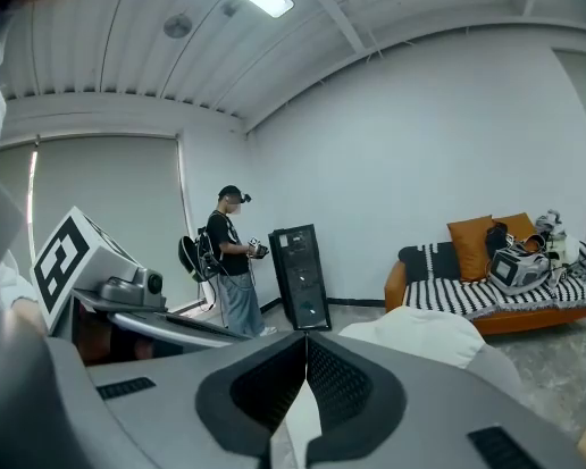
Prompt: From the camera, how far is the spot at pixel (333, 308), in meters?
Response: 1.959 m

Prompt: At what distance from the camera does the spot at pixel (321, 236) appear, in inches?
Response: 79.8 in

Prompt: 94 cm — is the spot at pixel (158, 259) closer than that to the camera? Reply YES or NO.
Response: NO

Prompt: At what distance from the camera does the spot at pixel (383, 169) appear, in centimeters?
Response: 148.7 cm

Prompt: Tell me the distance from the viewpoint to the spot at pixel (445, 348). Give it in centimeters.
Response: 42.2 cm

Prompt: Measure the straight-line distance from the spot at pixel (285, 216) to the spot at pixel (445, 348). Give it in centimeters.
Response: 214.9 cm

